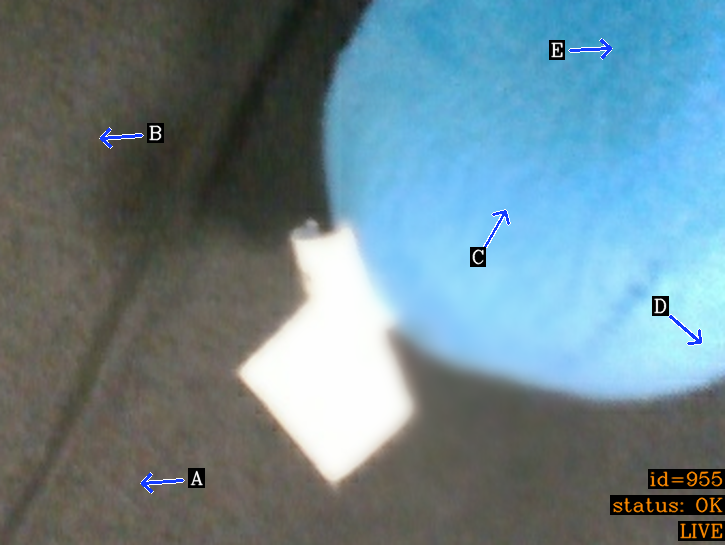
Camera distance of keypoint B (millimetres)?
I'd estimate 200 mm.

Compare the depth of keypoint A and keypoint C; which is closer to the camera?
Keypoint C, I think.

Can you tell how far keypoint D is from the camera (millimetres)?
It's roughly 149 mm from the lens.

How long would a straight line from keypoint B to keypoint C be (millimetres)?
roughly 83 mm

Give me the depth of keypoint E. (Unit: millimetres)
I'd estimate 138 mm.

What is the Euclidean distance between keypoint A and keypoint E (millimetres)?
Around 106 mm, point to point.

